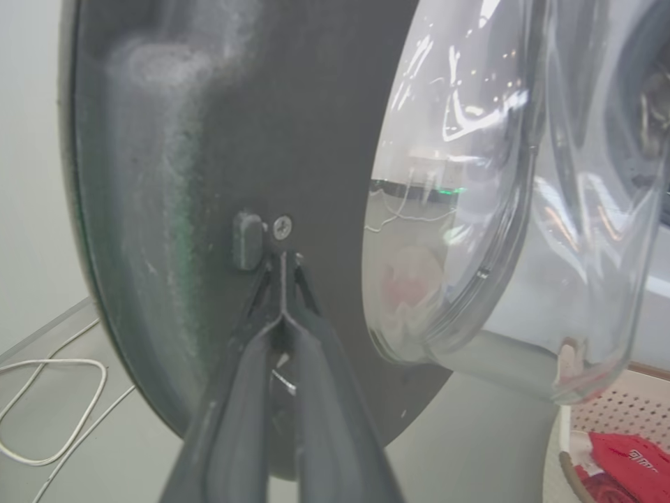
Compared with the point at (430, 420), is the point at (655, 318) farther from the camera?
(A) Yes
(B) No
B
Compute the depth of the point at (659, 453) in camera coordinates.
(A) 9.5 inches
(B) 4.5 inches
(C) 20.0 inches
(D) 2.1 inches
C
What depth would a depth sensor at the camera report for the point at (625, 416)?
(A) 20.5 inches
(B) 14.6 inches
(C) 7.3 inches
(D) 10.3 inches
A
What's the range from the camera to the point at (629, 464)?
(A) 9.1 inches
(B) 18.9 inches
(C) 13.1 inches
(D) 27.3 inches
B
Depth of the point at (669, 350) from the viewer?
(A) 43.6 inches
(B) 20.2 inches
B
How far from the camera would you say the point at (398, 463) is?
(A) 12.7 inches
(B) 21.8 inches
B
